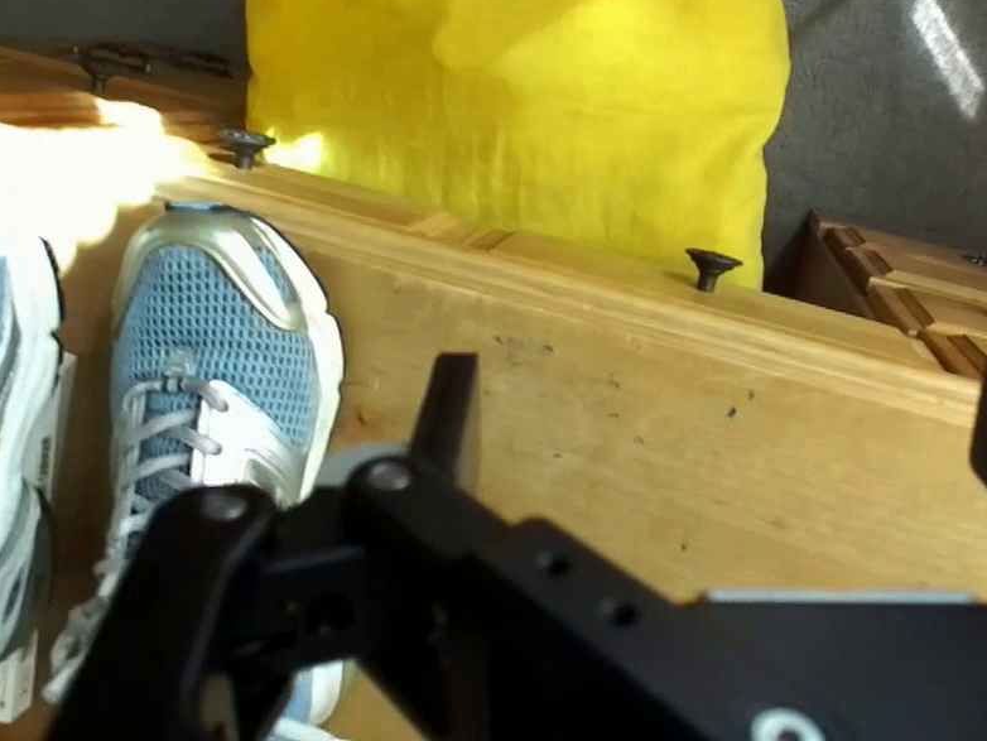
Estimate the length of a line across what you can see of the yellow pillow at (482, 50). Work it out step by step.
Physical size: about 38.6 cm
Edge pixels: (248, 43), (788, 61)
Apparent size = sqrt((788 - 248)^2 + (61 - 43)^2) = 540 px
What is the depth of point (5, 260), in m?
0.373
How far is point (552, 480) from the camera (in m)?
0.429
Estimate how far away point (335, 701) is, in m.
0.447
